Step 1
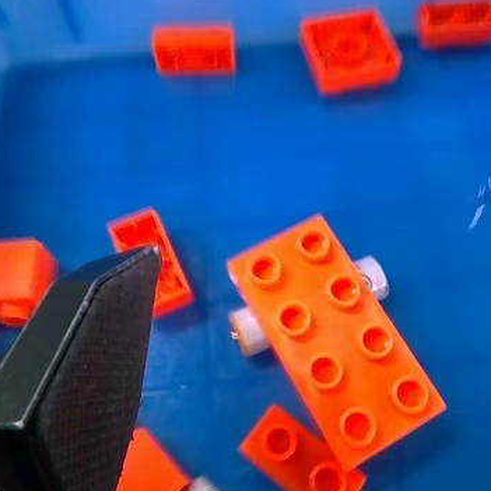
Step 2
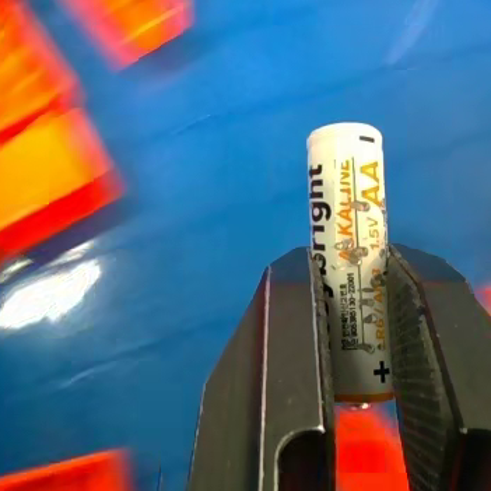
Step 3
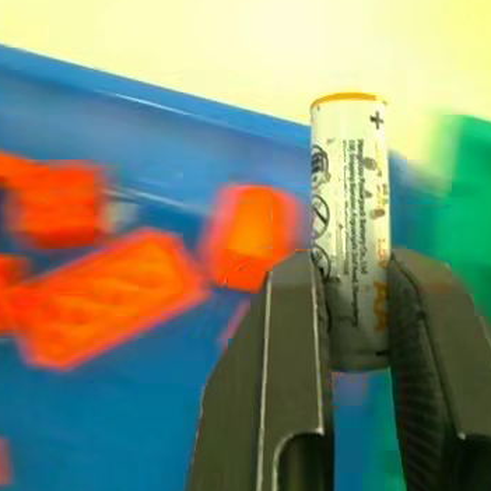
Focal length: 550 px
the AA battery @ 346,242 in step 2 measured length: 4.7 centimetres
